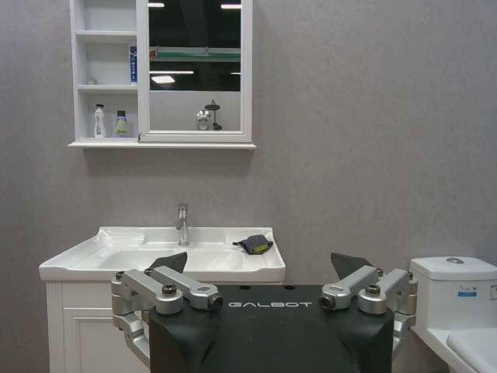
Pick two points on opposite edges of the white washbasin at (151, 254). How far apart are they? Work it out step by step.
Physical size: about 79.3 cm
Opposite edges: (61, 254), (280, 255)
Apparent size = sqrt((280 - 61)^2 + (255 - 254)^2) = 219 px
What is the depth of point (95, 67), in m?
1.333
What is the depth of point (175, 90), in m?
1.289
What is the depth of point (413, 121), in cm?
139.4
